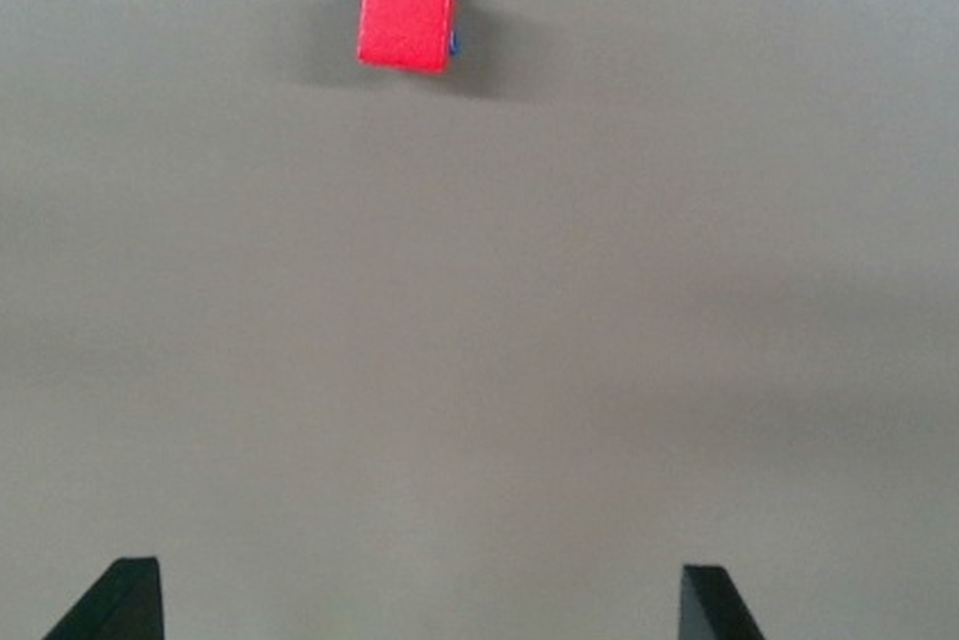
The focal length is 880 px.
- What's the camera's distance to the red block? Give it in centimetres.
- 49.4 centimetres
- How far across, left or right, is the red block from the jaws? Give it in centimetres.
- Left: 3.2 centimetres
